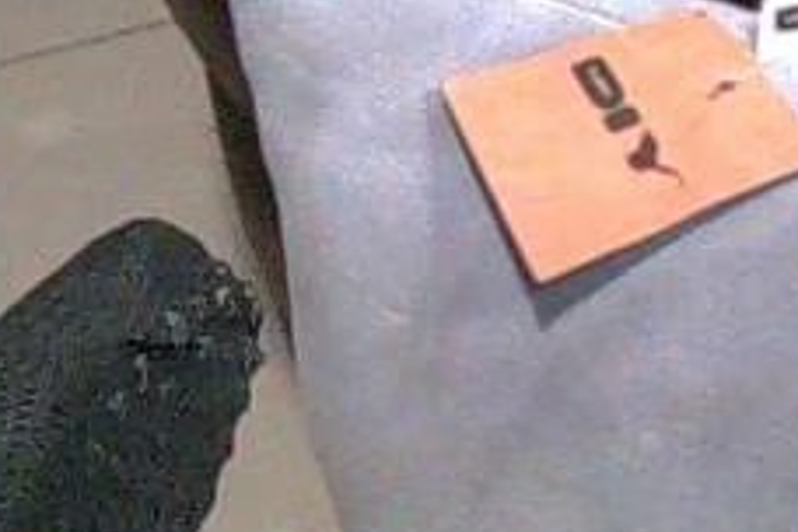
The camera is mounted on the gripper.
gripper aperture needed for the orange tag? Roughly 5.1 cm.
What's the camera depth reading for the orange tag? Roughly 23.8 cm.
